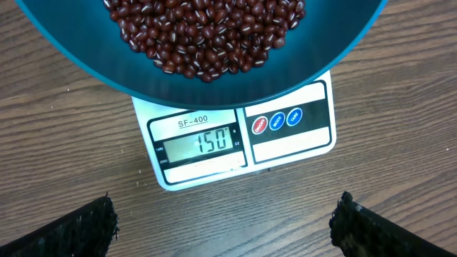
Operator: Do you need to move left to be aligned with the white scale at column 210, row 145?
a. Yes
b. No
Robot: a
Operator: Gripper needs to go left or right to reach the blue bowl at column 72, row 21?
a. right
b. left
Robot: b
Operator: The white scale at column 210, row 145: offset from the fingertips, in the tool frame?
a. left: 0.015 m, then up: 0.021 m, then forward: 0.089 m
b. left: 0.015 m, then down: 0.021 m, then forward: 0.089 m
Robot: b
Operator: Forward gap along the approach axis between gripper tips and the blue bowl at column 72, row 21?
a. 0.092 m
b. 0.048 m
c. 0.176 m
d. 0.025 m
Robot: b
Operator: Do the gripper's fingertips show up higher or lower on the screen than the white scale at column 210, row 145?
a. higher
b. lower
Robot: b
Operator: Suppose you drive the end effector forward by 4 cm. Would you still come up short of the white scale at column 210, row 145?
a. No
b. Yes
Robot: b
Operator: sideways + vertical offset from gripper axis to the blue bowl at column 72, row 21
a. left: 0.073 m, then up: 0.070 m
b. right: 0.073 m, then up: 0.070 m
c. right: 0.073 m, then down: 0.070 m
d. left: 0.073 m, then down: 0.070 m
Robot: a
